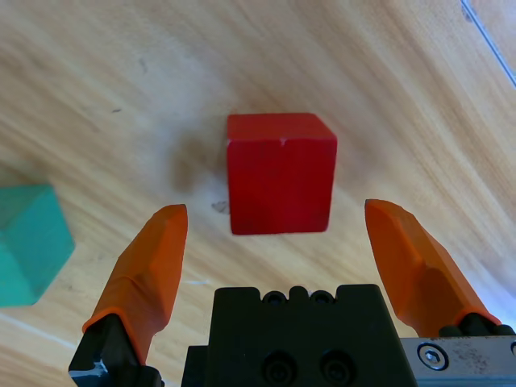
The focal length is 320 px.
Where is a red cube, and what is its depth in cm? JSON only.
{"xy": [280, 172], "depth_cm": 11.6}
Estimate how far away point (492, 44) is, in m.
0.14
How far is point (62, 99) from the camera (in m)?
0.14
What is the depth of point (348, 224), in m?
0.18
